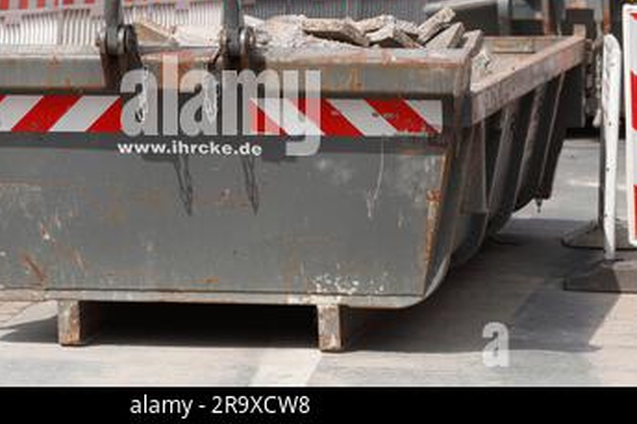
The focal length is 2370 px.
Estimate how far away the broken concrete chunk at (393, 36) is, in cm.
1000.8
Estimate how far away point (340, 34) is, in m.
9.812
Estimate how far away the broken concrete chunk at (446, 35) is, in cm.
1049.2
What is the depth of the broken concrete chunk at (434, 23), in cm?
1080.5
